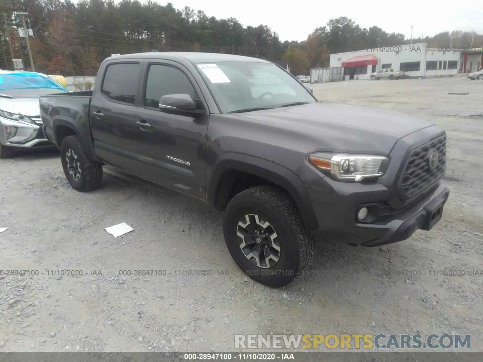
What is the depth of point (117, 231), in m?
3.969
